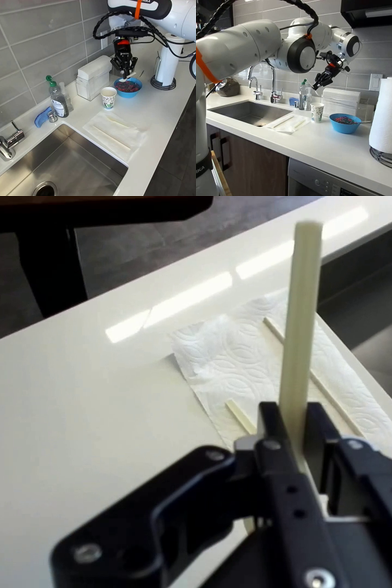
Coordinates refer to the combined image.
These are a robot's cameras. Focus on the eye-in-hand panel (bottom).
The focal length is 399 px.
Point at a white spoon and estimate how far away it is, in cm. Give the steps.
Position in the image: (299, 330)
Opposite edges: (282, 345), (312, 346)
Size in the image = sqrt((312 - 282)**2 + (346 - 345)**2) = 30 px
Real size ~ 1.1 cm
Depth = focal length * real size / size in the image = 399 * 1.1 / 30 = 14.6 cm
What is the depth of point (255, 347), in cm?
45.2
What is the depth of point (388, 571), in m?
0.081
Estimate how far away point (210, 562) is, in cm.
35.6
